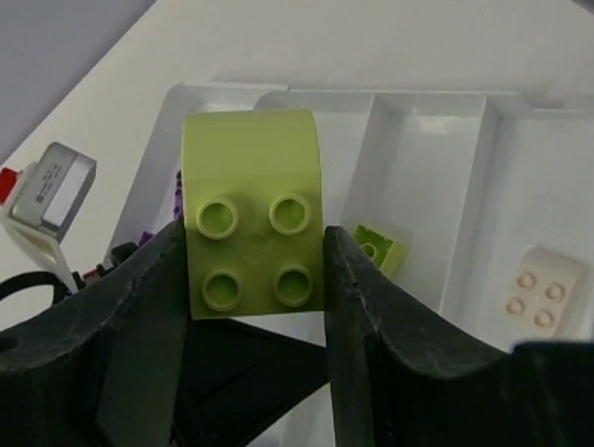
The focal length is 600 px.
For this photo, is the lime green curved brick at x=252, y=192 or the point at x=529, y=264 closer to the camera? Format: JSON -> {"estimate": "lime green curved brick at x=252, y=192"}
How far from the camera would you say the point at x=217, y=295 is (metres)? Format: JSON -> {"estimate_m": 0.135}
What depth would a depth sensor at the camera report for the point at x=98, y=75 (metres)? Format: JSON -> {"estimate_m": 0.666}
Out of the point at x=134, y=279 and the point at x=538, y=116, which one is the farther away? Format: JSON -> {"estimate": "point at x=538, y=116"}
Roughly how much farther back than the point at x=384, y=287 is the point at x=110, y=66 (metres)? Format: JSON -> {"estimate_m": 0.555}
how far between the point at x=384, y=287 and the lime green curved brick at x=252, y=192
(Unit: metres) Format: JSON -> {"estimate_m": 0.042}
